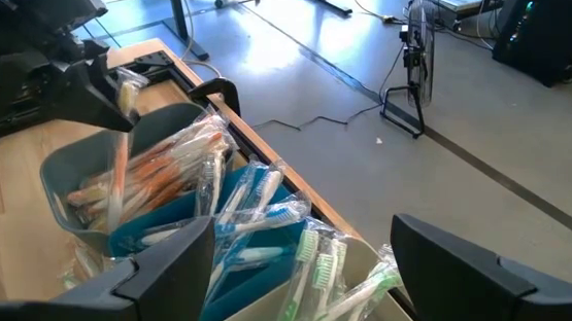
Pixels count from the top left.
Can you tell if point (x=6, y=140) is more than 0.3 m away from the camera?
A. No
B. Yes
B
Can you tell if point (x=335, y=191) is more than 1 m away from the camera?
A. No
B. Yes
B
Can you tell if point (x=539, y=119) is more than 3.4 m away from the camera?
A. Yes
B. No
B
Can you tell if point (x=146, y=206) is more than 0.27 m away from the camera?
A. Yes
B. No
A
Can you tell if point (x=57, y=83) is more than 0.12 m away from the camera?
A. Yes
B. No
A
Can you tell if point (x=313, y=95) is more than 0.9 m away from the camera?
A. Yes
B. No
A
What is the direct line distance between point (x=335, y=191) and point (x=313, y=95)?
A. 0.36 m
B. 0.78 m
B
